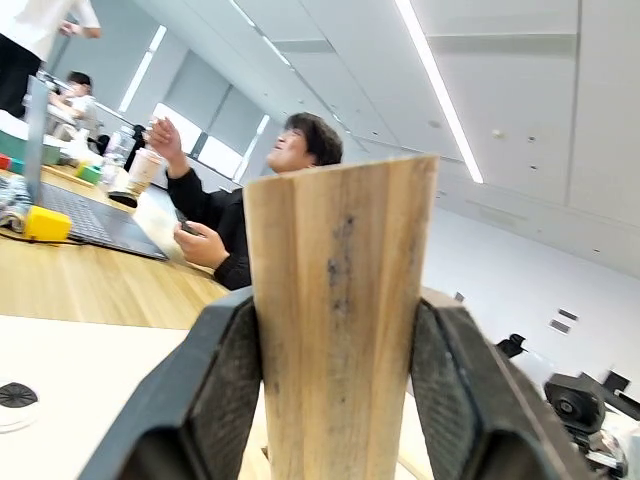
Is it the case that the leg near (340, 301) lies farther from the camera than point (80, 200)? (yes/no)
no
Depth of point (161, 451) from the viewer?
51 millimetres
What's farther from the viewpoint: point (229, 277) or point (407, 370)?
point (229, 277)
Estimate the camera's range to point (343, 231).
70 millimetres
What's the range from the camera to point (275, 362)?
82 millimetres
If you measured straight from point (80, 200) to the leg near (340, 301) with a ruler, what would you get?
914 millimetres
